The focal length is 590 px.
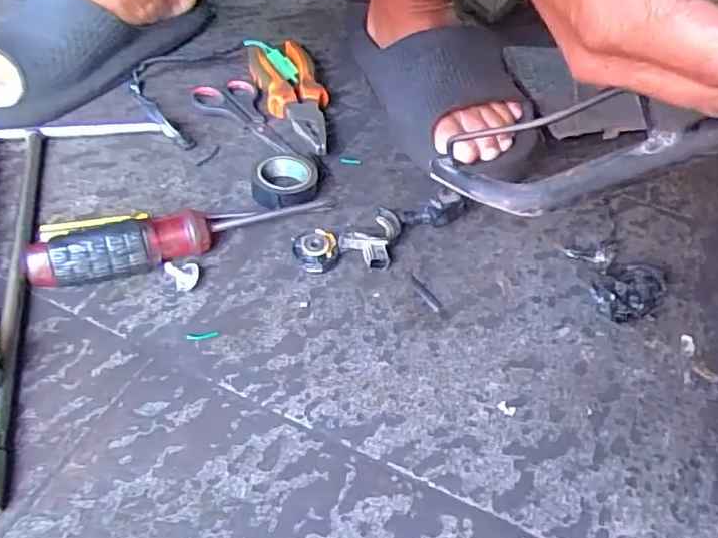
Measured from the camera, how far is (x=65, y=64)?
17.91 inches

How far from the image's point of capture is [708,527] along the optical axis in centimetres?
29.1

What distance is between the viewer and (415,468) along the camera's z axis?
296 millimetres

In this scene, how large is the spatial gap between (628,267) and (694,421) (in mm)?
115

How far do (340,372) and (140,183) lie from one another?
0.210 meters

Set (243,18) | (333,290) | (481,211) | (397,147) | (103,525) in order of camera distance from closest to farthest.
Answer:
(103,525) < (333,290) < (481,211) < (397,147) < (243,18)

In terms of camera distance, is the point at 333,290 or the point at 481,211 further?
the point at 481,211

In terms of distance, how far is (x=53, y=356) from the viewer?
0.319m

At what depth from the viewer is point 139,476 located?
0.911 ft

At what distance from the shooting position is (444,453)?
30.3 cm

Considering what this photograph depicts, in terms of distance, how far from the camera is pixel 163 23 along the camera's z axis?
0.535 meters

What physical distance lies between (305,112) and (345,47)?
0.156 meters

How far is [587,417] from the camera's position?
1.073 feet

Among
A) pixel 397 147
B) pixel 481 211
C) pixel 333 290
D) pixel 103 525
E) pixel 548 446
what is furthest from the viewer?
pixel 397 147

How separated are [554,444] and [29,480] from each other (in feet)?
0.857

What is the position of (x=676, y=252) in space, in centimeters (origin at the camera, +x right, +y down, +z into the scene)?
(23.2, -1.2, 43.2)

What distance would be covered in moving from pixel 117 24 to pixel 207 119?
11.0 centimetres

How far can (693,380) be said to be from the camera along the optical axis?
35.3cm

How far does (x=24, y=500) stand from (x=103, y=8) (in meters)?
0.387

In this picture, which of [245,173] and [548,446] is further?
[245,173]

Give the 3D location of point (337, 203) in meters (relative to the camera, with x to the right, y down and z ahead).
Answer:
(-0.015, -0.048, 0.429)

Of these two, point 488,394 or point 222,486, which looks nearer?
point 222,486

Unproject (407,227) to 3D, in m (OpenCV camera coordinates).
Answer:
(0.034, -0.029, 0.413)
